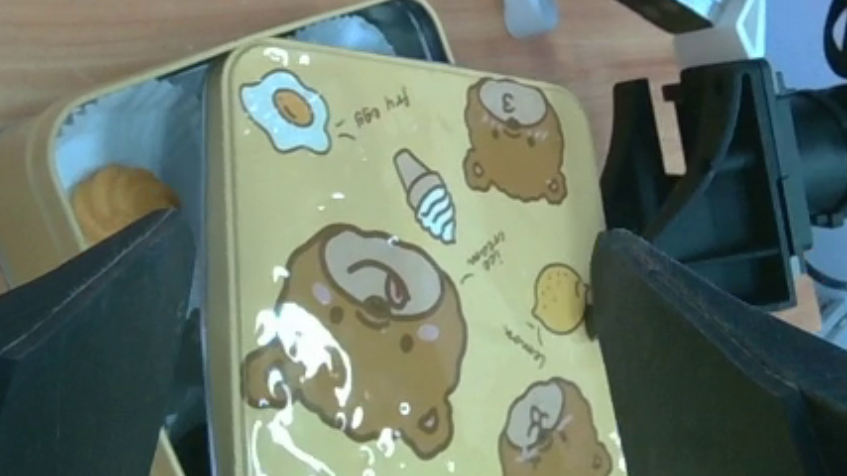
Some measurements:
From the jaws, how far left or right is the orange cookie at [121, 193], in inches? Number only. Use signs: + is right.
-3.6
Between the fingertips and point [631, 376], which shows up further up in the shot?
the fingertips
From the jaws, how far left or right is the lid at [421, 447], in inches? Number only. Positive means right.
+0.4
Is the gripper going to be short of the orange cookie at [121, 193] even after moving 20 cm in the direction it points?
no
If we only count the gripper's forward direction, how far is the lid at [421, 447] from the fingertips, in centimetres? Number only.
2.3
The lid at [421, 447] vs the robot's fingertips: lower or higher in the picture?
lower
